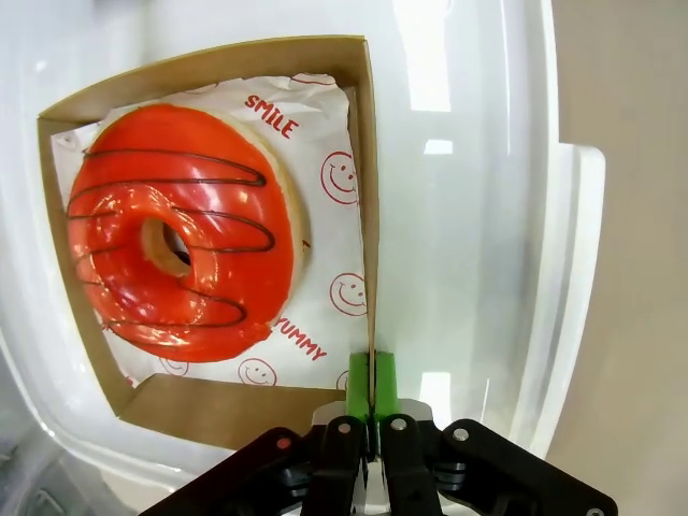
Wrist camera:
**Question:** Distance of the surface at (667, 148) from the lens? Use mm. Return JSON.
**Answer:** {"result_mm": 111}

**Question:** what depth is the surface at (612, 367) at
Use mm. Return JSON.
**Answer:** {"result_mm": 145}

**Question:** How far does the surface at (52, 160) lie from the point of view of this shot? Use mm. Return JSON.
**Answer:** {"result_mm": 123}

**Question:** Depth to the surface at (616, 331), please. Use mm. Return JSON.
**Answer:** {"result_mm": 140}

**Question:** How far is the surface at (616, 331) from the surface at (667, 148)? Use mm. Return JSON.
**Answer:** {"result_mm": 81}

